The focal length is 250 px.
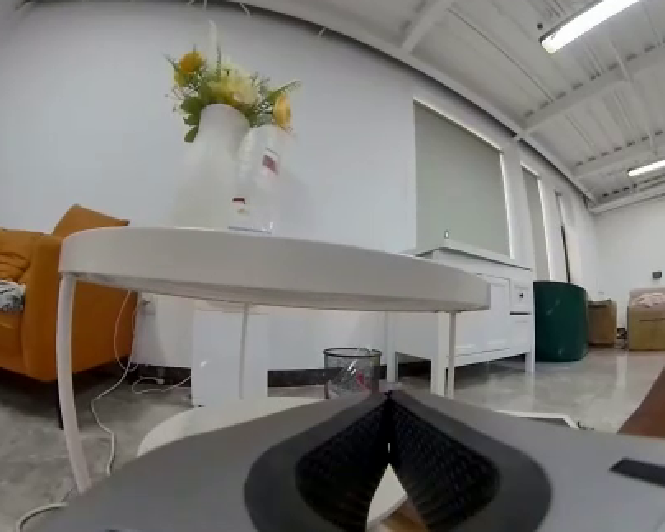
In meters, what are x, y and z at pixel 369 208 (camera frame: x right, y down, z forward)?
(0.246, -0.398, 1.662)

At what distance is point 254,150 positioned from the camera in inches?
46.15

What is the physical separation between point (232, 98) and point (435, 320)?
1.176 m

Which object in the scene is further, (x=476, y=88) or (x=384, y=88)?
(x=476, y=88)

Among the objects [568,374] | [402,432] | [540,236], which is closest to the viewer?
[402,432]

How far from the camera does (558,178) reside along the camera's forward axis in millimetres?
3013

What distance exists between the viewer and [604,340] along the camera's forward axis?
1.635m

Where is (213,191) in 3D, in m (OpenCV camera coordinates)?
(-0.159, -0.096, 0.317)

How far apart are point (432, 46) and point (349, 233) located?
2.145 metres

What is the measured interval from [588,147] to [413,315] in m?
4.171

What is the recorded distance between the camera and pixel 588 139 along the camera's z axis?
220.2 centimetres

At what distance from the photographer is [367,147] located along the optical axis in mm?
1747

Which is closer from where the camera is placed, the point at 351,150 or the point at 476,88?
the point at 351,150

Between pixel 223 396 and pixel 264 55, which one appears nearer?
pixel 223 396

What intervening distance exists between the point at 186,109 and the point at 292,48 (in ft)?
6.672

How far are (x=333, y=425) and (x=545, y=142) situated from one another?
4.384 metres

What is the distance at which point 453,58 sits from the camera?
1.887m

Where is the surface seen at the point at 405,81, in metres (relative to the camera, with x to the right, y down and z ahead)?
(0.646, -1.837, 2.036)

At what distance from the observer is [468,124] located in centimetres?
229.9

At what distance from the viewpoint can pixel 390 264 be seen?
13.7 centimetres

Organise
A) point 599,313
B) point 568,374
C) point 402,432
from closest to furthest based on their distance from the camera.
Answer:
point 402,432
point 568,374
point 599,313

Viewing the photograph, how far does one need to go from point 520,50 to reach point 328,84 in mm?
2005

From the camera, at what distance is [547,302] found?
148.2 cm
